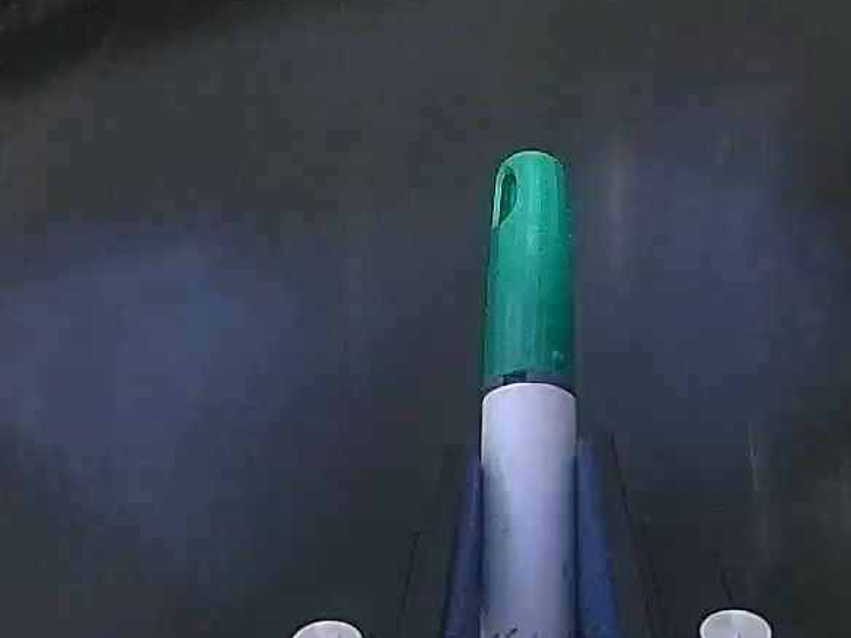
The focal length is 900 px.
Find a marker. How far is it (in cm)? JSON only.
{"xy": [525, 350], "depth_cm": 12.7}
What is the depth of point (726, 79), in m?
0.235
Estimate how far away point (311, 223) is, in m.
0.216
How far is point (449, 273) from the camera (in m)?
0.203
